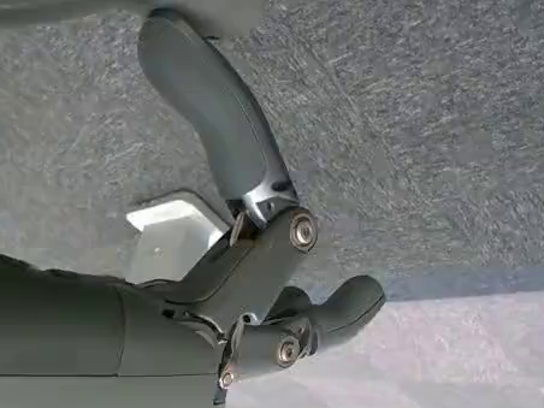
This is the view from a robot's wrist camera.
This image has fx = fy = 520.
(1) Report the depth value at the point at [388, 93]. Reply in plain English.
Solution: In this image, the depth of the point at [388, 93] is roughly 0.707 m.
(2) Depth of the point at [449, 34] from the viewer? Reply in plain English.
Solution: The depth at the point at [449, 34] is 0.626 m.
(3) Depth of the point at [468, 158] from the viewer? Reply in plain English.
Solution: The point at [468, 158] sits 0.772 m from the camera.
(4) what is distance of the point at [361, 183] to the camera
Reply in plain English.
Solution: From where the picture was taken, the point at [361, 183] is about 0.872 m away.
